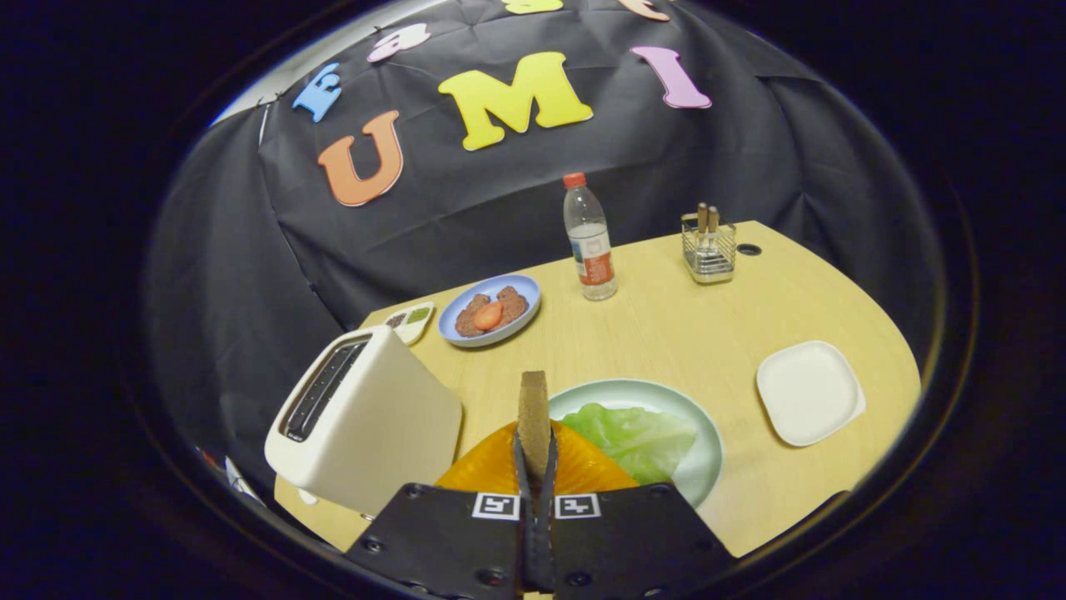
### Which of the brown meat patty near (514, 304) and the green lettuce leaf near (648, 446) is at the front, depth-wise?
The green lettuce leaf.

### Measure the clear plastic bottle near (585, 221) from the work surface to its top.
0.232 metres.

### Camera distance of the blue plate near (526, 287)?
0.538 metres.

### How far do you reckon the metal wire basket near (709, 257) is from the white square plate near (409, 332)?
0.611 metres.

